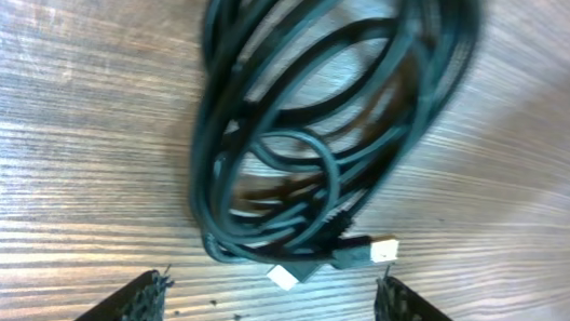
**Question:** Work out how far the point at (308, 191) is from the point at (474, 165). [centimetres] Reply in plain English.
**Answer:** Estimated: 11.8 cm.

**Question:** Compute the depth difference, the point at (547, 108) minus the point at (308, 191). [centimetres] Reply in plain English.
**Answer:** 5.2 cm.

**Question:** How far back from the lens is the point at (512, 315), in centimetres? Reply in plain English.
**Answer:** Looks like 44.2 cm.

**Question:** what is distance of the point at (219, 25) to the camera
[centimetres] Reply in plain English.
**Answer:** That's 11.0 cm.

